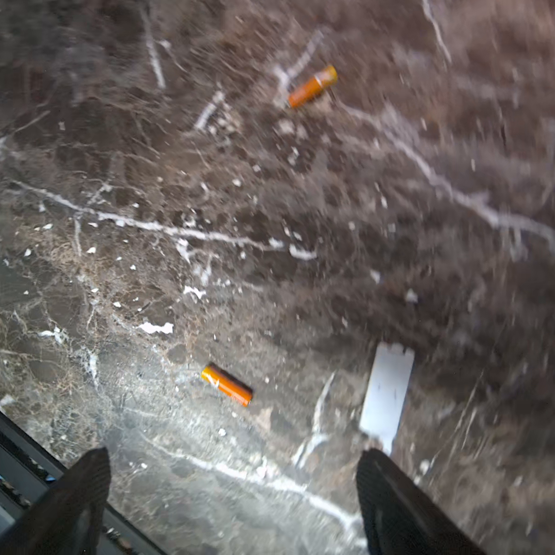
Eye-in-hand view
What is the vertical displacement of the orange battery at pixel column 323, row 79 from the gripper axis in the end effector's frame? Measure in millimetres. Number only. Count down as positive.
-115
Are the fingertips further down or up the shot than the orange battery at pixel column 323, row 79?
down
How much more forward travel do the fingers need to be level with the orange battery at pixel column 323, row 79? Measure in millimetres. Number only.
237
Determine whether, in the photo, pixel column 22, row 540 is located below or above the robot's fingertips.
below
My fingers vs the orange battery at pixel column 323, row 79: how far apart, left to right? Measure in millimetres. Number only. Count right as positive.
+79
